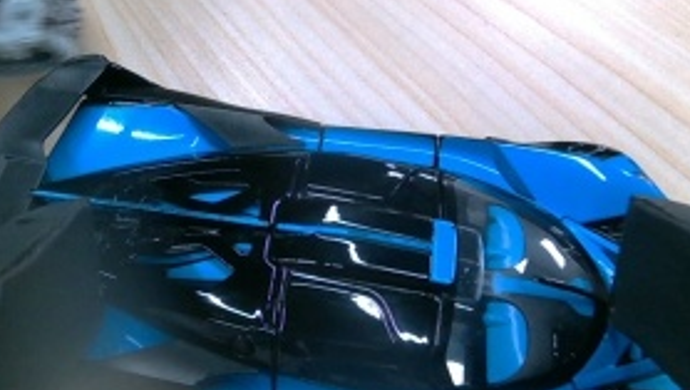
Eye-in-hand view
Q: I'd like the distance from the camera to point (529,284). I need it in centimetres.
A: 10.1 cm.
Q: what is the distance from camera to point (284,8) minus the distance to point (182,252)
I need it in centimetres.
A: 7.4 cm.
Q: Where along the depth axis is point (510,70), counting from the camera in centimetres?
A: 15.8 cm.
Q: Point (333,48) and point (313,150): which of them is farther from the lens?
A: Point (333,48).
Q: Check: point (23,361) nearer than 10 cm to camera?
A: Yep.
